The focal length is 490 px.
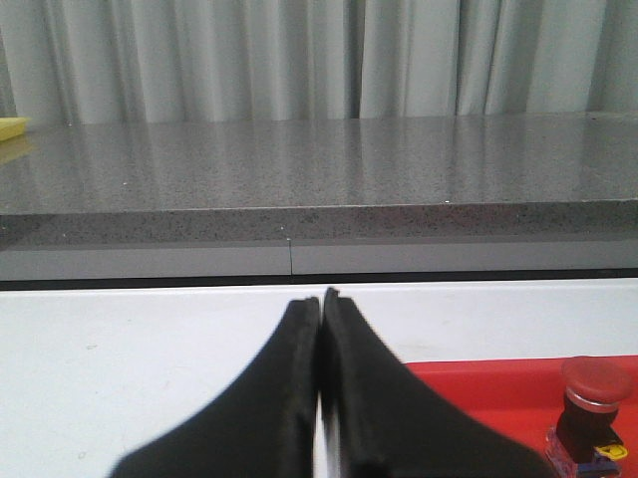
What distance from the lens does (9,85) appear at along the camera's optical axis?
1.062m

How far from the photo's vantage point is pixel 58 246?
0.572 metres

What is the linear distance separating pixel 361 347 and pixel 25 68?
1.183 m

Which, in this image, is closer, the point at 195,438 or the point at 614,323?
the point at 195,438

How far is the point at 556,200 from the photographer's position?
1.754ft

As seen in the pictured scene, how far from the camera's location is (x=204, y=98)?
1.078 metres

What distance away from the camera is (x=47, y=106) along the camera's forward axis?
3.560 feet

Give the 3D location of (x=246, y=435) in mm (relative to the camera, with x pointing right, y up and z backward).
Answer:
(-9, -28, -64)

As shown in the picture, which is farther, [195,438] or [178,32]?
[178,32]

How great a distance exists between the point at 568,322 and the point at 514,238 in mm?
109

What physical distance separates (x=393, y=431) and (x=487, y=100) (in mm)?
1093

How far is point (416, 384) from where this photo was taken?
78 mm

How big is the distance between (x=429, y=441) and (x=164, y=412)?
37.4 cm

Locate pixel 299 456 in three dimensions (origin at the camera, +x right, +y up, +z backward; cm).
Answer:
(-0.3, -3.3, -6.7)

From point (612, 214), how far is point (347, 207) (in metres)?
0.286

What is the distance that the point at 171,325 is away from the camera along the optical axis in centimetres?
50.6

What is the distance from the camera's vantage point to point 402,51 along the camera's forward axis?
3.375 ft

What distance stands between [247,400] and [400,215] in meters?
0.482

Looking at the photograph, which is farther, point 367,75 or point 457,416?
point 367,75

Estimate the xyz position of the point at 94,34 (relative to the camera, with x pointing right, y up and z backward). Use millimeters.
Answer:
(-471, 382, -1030)

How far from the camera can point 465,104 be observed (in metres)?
1.052

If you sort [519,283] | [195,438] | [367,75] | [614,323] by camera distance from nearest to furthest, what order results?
[195,438] → [614,323] → [519,283] → [367,75]

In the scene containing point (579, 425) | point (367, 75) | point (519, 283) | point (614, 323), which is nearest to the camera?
point (579, 425)
